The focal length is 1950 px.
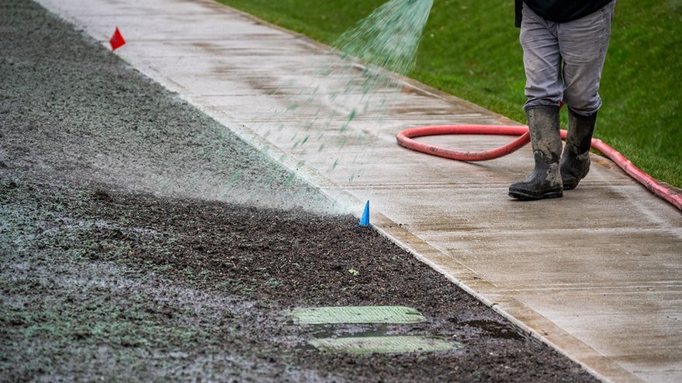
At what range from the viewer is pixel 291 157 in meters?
15.2

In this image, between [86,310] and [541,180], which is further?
[541,180]

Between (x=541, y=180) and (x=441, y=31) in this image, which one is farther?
(x=441, y=31)

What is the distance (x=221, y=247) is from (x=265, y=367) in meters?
3.02

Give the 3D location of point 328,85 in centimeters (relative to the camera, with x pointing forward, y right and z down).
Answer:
(2293, -15, -125)

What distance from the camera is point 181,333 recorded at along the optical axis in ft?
26.8

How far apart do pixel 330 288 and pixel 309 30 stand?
22.9 meters

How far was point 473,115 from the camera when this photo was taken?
19.1m

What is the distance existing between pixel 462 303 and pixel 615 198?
13.6 feet

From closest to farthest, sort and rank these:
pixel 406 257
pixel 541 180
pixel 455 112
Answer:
pixel 406 257 → pixel 541 180 → pixel 455 112

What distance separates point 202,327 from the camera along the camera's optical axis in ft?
27.4

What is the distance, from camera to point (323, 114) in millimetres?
18790

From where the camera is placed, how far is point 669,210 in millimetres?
12709

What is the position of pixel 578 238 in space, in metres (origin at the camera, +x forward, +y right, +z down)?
(11.38, 1.38, 0.27)

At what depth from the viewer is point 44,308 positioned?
8.48 m

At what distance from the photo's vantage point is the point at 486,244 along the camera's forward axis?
1112 cm

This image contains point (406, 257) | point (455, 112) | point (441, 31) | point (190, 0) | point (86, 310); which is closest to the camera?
point (86, 310)

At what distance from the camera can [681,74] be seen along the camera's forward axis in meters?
21.8

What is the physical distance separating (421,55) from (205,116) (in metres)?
14.3

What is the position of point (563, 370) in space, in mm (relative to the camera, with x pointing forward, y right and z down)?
(7803, 889, 714)

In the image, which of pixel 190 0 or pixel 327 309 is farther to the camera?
pixel 190 0

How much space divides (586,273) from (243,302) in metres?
2.08

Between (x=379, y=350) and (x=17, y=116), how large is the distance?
29.3 ft
